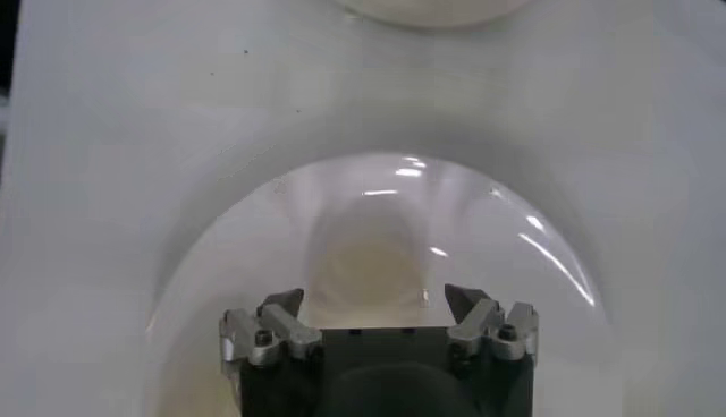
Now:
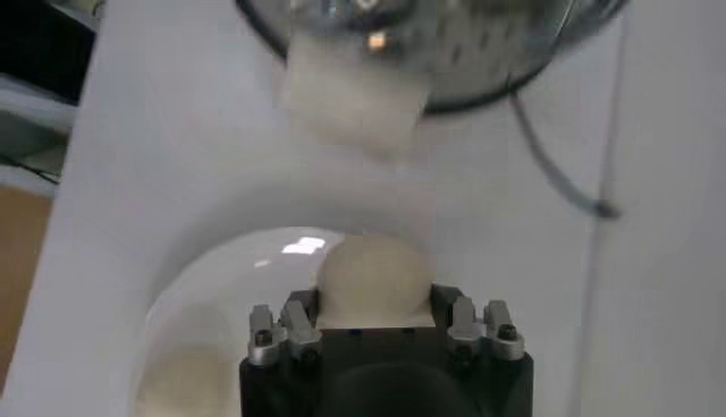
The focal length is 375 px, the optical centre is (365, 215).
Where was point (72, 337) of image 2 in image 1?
[57, 361]
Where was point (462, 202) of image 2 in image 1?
[570, 105]
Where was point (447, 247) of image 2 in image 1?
[560, 171]
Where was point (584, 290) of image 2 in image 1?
out of view
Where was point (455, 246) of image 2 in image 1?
[571, 168]
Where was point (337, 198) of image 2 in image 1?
[396, 122]
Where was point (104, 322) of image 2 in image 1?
[99, 335]
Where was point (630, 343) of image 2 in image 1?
out of view
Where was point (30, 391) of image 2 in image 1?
out of view
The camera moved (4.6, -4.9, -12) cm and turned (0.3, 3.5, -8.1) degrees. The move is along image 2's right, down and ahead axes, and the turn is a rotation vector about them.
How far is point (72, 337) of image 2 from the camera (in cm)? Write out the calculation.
Same point in image 1: (57, 361)
Lens distortion: small
With the camera's turn undone = (57, 361) rotated by (-0.3, -3.5, 8.1) degrees = (-3, 322)
Shift in x = -3 - 72 = -75 px
Pixels from centre = -3 - 365 = -368 px
Depth = (focal length * move right - pixels from centre * move ahead) / shift = (375 * 4.6 - (-368) * (-12)) / (-75) = (1725 - 4416) / (-75) = -2691 / (-75) = 35.9 cm
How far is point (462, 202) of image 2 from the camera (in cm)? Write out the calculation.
Same point in image 1: (570, 105)
Lens distortion: small
With the camera's turn undone = (570, 105) rotated by (-0.3, -3.5, 8.1) degrees = (554, 138)
Shift in x = 554 - 462 = 92 px
Pixels from centre = 554 - 365 = 189 px
Depth = (focal length * move right - pixels from centre * move ahead) / shift = (375 * 4.6 - 189 * (-12)) / 92 = (1725 - (-2268)) / 92 = 3993 / 92 = 43.4 cm
